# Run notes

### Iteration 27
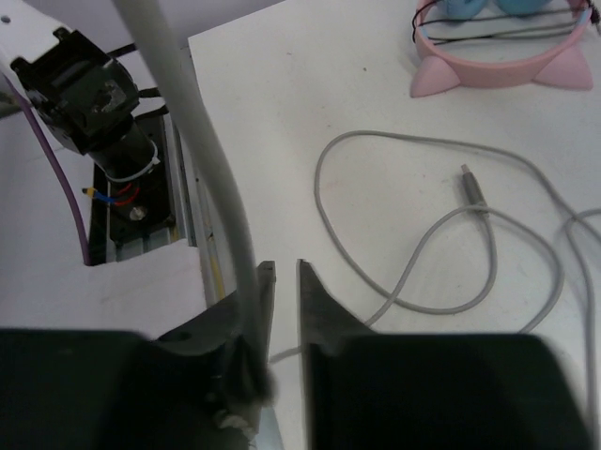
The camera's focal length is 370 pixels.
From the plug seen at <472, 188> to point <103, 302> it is 13.9 inches.
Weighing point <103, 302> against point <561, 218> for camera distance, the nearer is point <561, 218>.
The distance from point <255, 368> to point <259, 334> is 0.3 inches.
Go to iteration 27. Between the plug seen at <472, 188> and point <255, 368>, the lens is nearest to point <255, 368>.

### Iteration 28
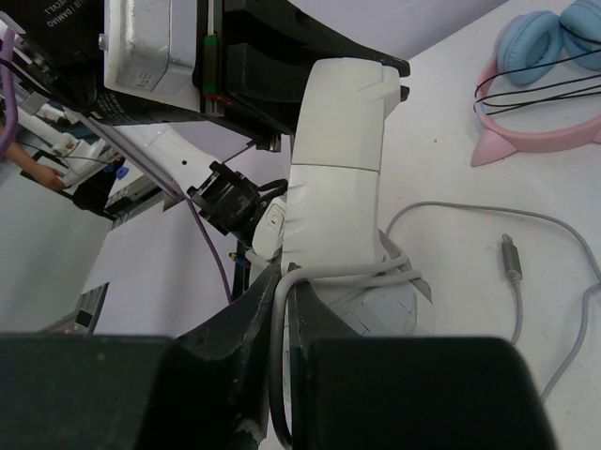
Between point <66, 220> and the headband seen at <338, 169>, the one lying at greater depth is point <66, 220>.
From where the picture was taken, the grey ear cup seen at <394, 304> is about 6.6 inches away.
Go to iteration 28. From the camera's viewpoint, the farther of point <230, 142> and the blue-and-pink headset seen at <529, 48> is point <230, 142>.
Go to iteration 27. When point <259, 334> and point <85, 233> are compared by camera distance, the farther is point <85, 233>.
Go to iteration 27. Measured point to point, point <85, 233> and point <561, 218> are 17.2 inches apart.
